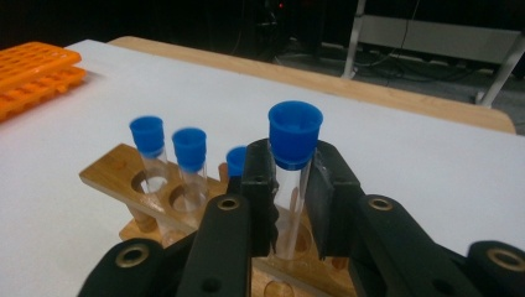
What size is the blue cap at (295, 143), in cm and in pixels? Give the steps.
Real size ≈ 2.1 cm
Edges: (295, 102), (295, 170)
Apparent size = 170 − 102 = 68 px
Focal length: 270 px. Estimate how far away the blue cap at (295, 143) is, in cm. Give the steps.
Distance = focal length × real size / apparent size = 270 × 2.1 / 68 = 8.3 cm
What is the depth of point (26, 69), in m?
0.370
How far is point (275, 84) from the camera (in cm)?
42.1
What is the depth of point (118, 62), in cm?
49.7
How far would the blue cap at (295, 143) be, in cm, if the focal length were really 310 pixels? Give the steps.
Distance = focal length × real size / apparent size = 310 × 2.1 / 68 = 9.6 cm
